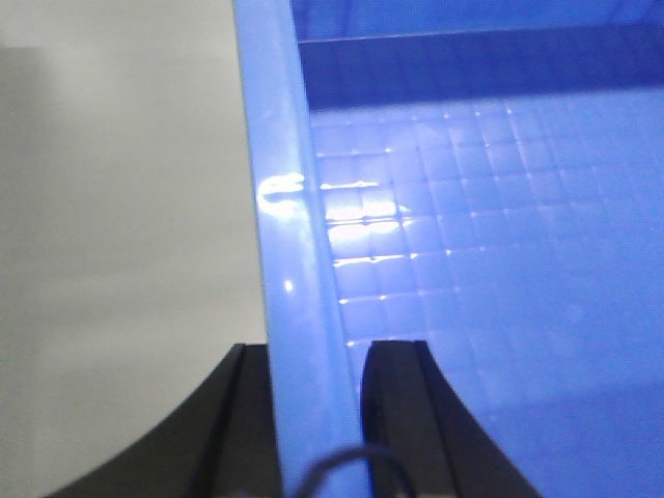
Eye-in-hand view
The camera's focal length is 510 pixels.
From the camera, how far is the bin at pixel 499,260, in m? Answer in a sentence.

The bin at pixel 499,260 sits 0.275 metres from the camera.

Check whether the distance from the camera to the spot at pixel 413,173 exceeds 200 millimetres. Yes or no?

Yes.

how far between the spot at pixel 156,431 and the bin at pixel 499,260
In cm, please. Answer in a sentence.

The distance of the spot at pixel 156,431 from the bin at pixel 499,260 is about 23.1 centimetres.

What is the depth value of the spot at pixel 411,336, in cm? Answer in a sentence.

Seen from the camera, the spot at pixel 411,336 lies at a depth of 25.2 centimetres.

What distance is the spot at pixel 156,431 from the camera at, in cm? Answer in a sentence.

Looking through the camera, the spot at pixel 156,431 is about 7.9 centimetres away.

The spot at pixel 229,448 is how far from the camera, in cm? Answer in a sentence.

In this image, the depth of the spot at pixel 229,448 is roughly 8.0 centimetres.

